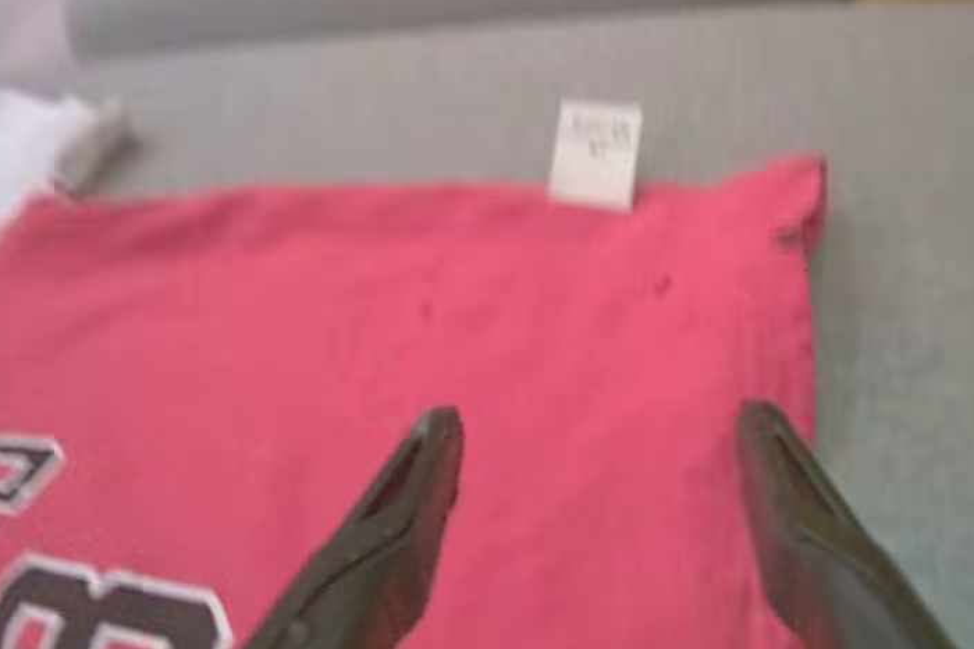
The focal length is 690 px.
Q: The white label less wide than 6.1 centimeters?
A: yes
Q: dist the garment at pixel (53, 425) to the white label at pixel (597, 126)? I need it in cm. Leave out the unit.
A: 19.2
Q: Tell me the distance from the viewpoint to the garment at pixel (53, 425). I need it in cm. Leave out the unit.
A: 20.8
